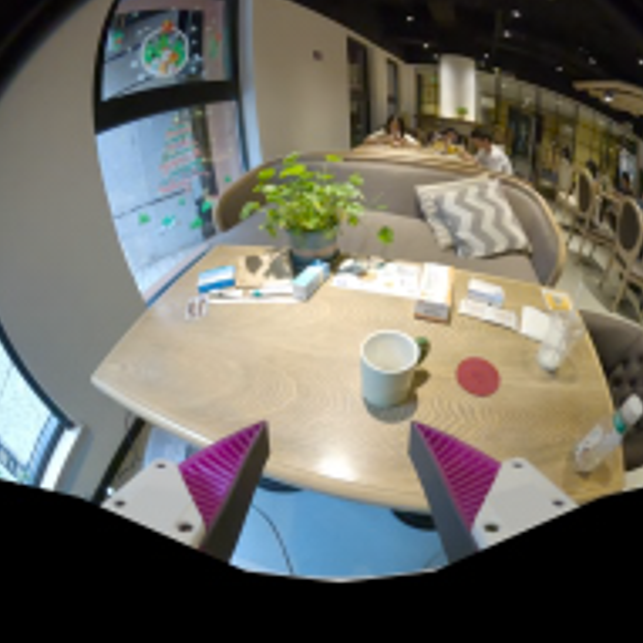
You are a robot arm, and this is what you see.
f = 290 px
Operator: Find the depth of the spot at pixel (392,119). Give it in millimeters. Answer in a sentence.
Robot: The range from the camera to the spot at pixel (392,119) is 2700 mm.
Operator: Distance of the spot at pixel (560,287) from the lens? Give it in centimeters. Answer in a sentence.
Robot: The estimated depth of the spot at pixel (560,287) from the camera is 182.0 cm.
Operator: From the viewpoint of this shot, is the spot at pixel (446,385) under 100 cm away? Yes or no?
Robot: Yes.
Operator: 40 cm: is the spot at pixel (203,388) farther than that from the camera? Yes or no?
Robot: Yes.
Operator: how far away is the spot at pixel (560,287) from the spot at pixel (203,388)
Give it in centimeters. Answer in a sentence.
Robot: In the real scene, the spot at pixel (203,388) and the spot at pixel (560,287) are separated by 258.1 cm, point to point.
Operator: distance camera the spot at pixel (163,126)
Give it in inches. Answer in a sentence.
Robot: The spot at pixel (163,126) appears at a camera distance of 43.4 in.
